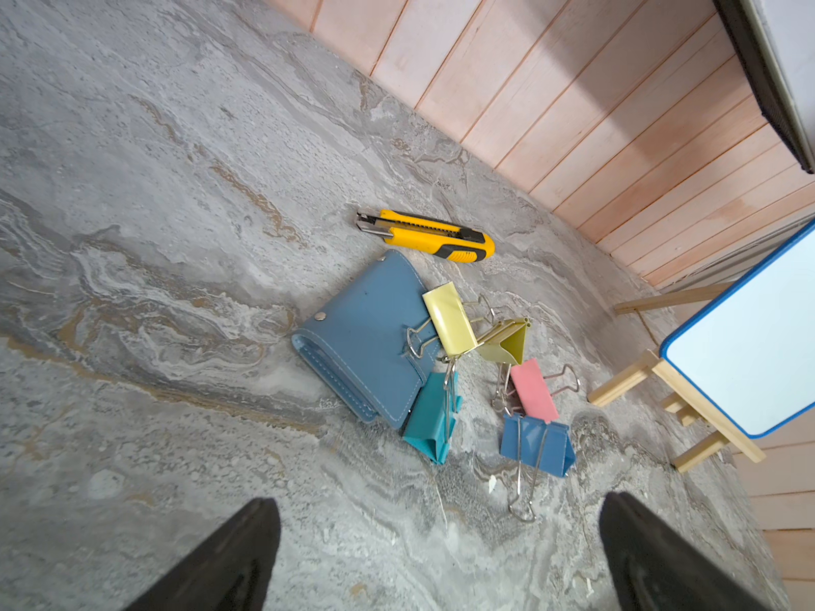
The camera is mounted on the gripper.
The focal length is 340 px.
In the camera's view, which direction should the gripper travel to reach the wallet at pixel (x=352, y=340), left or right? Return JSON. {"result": "left"}
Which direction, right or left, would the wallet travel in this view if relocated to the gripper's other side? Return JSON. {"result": "right"}
